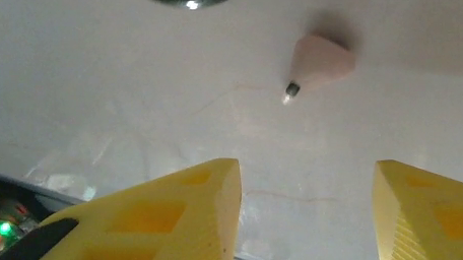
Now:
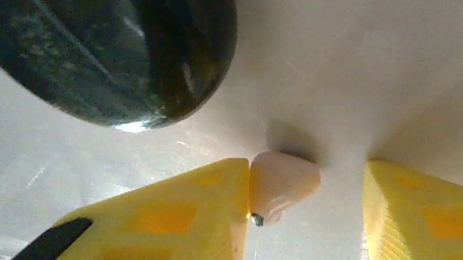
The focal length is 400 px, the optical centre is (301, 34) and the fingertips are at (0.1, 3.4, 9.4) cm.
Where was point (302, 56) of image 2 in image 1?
out of view
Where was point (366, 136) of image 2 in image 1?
[390, 19]
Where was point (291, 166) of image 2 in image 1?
[327, 50]
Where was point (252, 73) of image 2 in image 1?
out of view
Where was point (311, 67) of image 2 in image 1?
out of view
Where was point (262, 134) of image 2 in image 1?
[303, 19]
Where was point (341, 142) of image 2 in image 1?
[369, 25]
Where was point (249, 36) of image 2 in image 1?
out of view
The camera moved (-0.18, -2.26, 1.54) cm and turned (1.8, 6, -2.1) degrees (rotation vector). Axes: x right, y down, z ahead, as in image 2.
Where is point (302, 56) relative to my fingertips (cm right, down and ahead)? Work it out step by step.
Same point in image 1: out of view, so can't triangulate
Depth ≈ 7.7 cm
Right of the camera = (x - centre x) × depth / focal length = (302 - 301) × 7.7 / 400 = 0.0 cm
Down from the camera = (y - centre y) × depth / focal length = (56 - 34) × 7.7 / 400 = 0.4 cm
Offset = (right, down, depth) - fingertips = (0.0, 0.4, 7.7) - (0.1, 3.4, 9.4) = (-0.1, -3.0, -1.7) cm
Between the fingers? no
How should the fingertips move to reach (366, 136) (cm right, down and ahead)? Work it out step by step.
Same point in image 1: (390, 19)
Lens distortion: small
Corrected for the turn = (390, 19) rotated by (-1.8, -6, 2.1) degrees = (347, 34)
Disparity in y = 34 - 136 = -102 px
Pixels from centre = 34 - 34 = 0 px
Depth = (focal length × move down - pixels from centre × move ahead) / disparity = (400 × (-2.26) - 0 × 1.54) / (-102) = (-904 - 0) / (-102) = -904 / (-102) = 8.9 cm
Right of the camera = (x - centre x) × depth / focal length = (366 - 301) × 8.9 / 400 = 1.4 cm
Down from the camera = (y - centre y) × depth / focal length = (136 - 34) × 8.9 / 400 = 2.3 cm
Offset = (right, down, depth) - fingertips = (1.4, 2.3, 8.9) - (0.1, 3.4, 9.4) = (1.3, -1.1, -0.5) cm
Between the fingers? maybe
